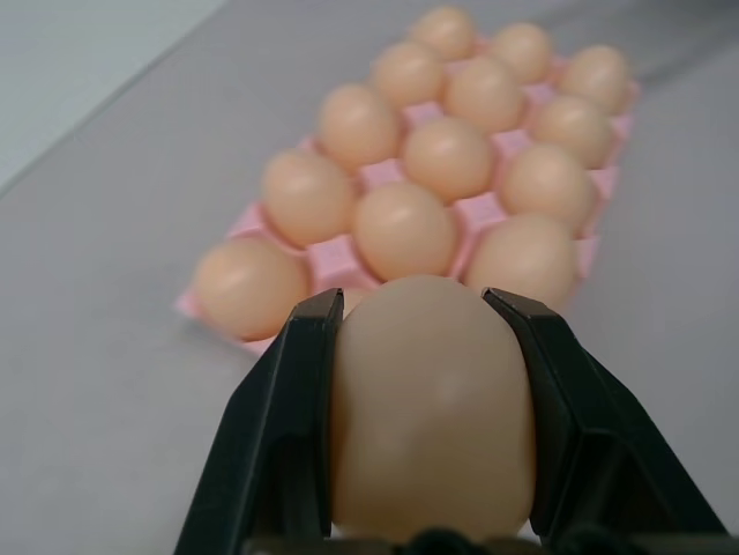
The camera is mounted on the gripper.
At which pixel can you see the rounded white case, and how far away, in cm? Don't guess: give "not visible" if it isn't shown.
not visible
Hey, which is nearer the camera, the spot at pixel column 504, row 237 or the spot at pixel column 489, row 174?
The spot at pixel column 504, row 237 is the nearer one.
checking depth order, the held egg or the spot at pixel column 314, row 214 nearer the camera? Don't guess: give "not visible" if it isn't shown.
The held egg is closer.
